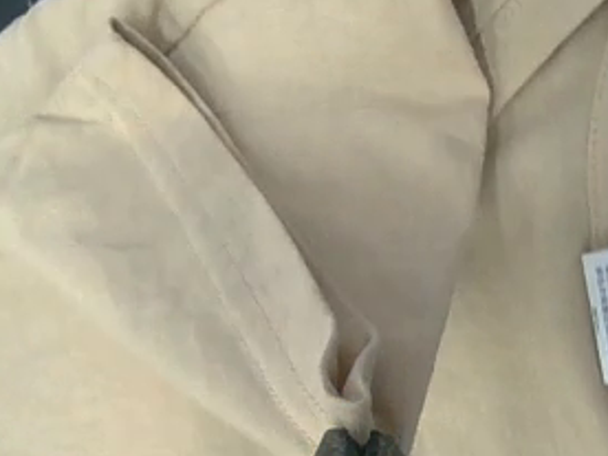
Prompt: In this picture, how far from the camera is the surface at x=219, y=424 in centimetres? Roughly is fine. Digits only.
Response: 26

Prompt: Please determine how far apart the surface at x=415, y=51 and the surface at x=131, y=320 are. Measure in centimetres. Roughly is fine. Digits only.
Response: 12

Prompt: Need depth of the surface at x=415, y=51 from the camera. Measure in centimetres. Roughly is fine. Digits only.
Response: 22

Prompt: Depth estimate for the surface at x=109, y=276, please. Measure in centimetres. Roughly is fine. Digits only.
Response: 26

Prompt: I'd like to know how much farther the surface at x=241, y=239 is than the surface at x=589, y=375 from where the camera is. Measure in centimetres. Roughly is fine. Digits only.
Response: 5

Prompt: depth of the surface at x=131, y=320
Measure in centimetres. Roughly is fine. Digits only.
Response: 26

Prompt: The surface at x=573, y=250 — depth in centimetres? Roughly is fine. Digits only.
Response: 20

Prompt: How far is the surface at x=109, y=276 located from the surface at x=241, y=239 in centimetres? Roughly is fine. Digits only.
Response: 5

